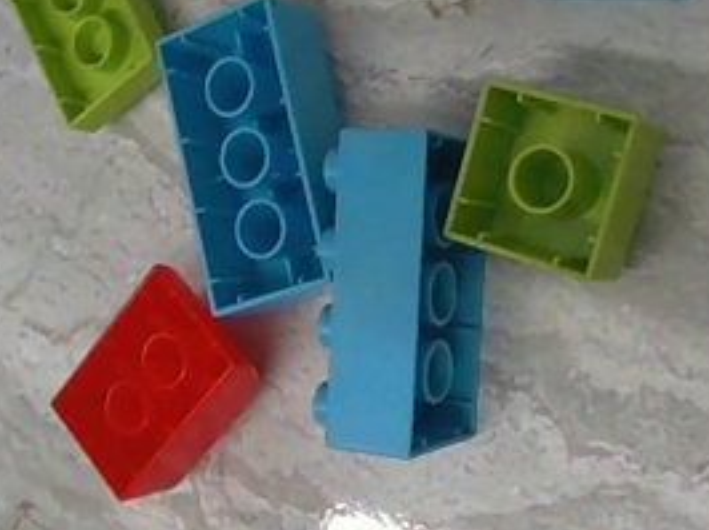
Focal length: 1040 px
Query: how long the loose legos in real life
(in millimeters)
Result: Approx. 63 millimeters.
